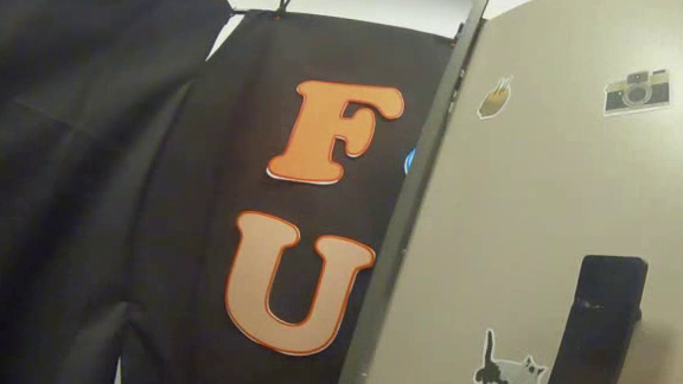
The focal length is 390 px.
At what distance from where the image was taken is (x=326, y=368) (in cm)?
67.7

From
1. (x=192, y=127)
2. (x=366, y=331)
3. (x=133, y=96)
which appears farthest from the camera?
(x=192, y=127)

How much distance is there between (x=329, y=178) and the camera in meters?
0.806

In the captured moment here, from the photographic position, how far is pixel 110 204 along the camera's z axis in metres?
0.682

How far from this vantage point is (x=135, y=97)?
71.6cm

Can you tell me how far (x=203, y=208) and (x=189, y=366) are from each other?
39.4cm

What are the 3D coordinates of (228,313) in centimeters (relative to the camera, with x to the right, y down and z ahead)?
(-24.6, 27.3, 72.8)

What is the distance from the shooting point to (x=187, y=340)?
718 millimetres

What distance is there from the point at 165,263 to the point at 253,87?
1.704 ft

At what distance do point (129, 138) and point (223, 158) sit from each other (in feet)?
0.765

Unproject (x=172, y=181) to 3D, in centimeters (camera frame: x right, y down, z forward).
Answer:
(-38.3, -3.5, 79.7)

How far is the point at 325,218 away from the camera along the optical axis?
77.5cm

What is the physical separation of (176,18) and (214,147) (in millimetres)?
395

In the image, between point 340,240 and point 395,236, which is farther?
point 340,240

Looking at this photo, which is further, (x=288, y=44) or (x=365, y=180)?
(x=288, y=44)

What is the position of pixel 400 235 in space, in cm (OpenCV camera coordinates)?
(5.0, 4.2, 31.8)

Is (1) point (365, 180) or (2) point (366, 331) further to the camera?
(1) point (365, 180)

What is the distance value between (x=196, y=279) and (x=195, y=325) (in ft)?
0.367

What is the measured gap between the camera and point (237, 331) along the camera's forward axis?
2.345 ft

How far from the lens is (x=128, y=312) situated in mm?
679

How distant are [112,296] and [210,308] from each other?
0.737ft

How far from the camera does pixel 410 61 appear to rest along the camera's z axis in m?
0.899

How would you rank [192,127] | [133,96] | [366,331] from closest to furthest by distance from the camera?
[366,331], [133,96], [192,127]
